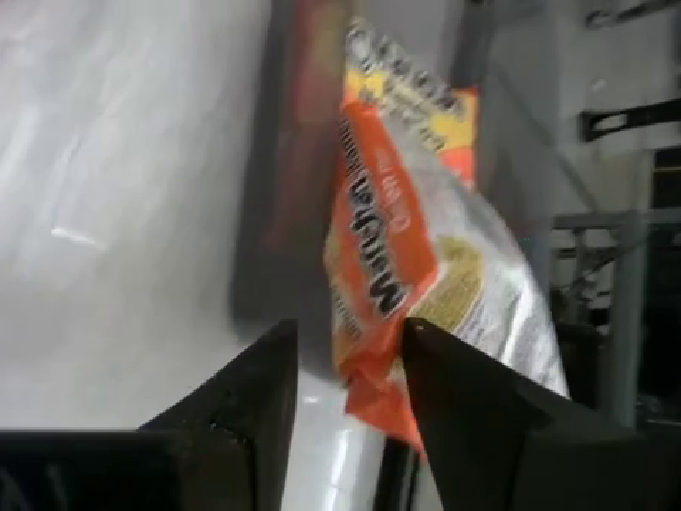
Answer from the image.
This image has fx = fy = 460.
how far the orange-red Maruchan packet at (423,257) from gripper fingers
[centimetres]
Close to 3.0 centimetres.
